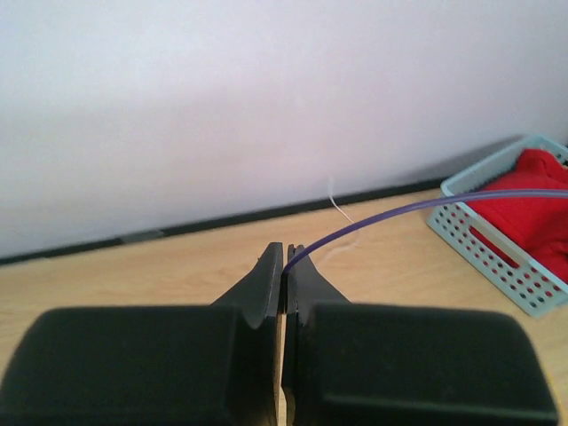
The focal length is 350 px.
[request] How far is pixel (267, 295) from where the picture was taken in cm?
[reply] I'd say 8.8 centimetres.
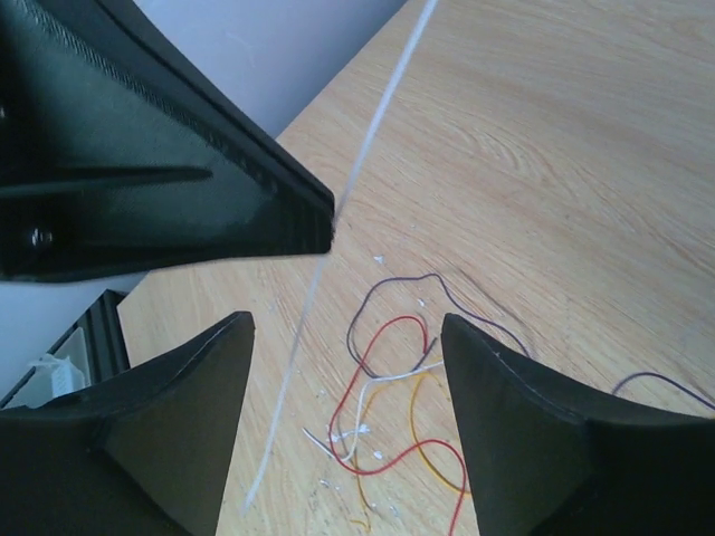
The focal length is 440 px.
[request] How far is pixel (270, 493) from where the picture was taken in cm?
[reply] I'd say 36.1 centimetres.
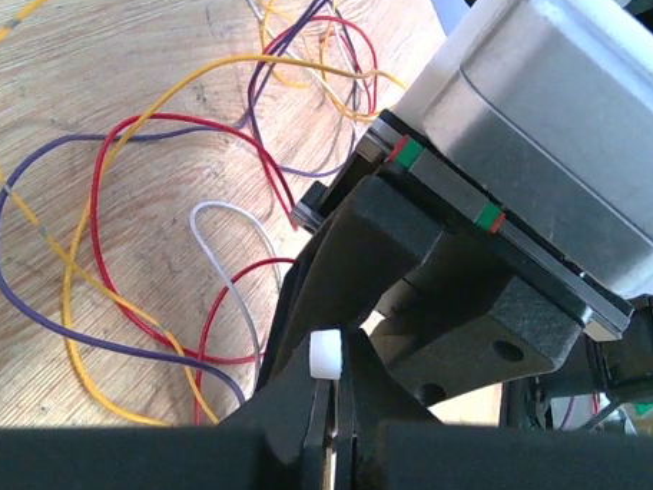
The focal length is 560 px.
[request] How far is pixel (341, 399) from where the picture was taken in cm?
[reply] I'd say 9.3 centimetres.
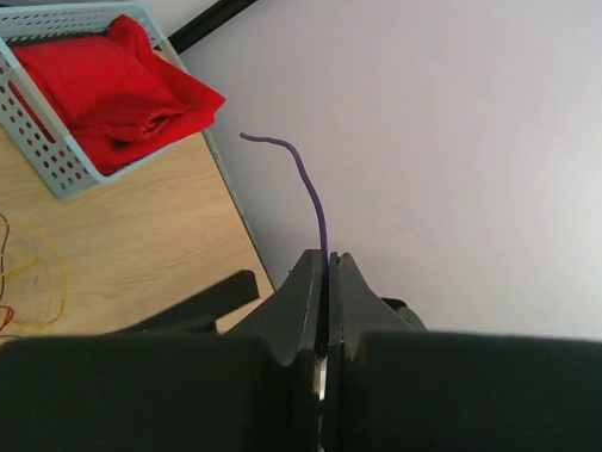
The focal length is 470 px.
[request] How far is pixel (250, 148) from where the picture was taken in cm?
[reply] I'd say 91.8 centimetres.
